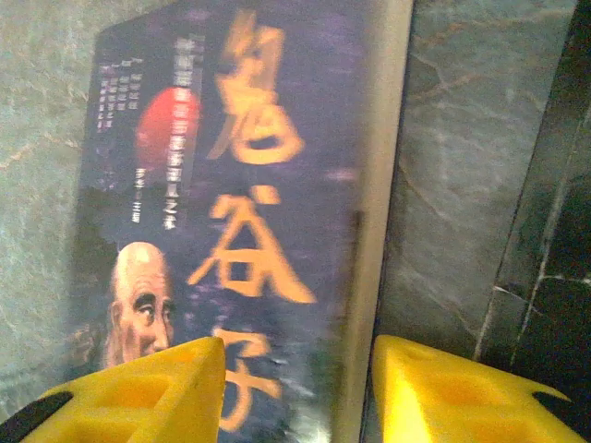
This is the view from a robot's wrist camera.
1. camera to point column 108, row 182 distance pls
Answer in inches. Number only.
6.3
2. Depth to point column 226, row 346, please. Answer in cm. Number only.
11.5
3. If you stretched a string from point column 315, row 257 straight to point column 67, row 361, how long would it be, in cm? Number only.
16.8
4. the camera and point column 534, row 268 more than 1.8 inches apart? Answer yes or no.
yes
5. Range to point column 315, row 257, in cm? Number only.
10.4
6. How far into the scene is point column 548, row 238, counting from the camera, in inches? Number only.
3.3
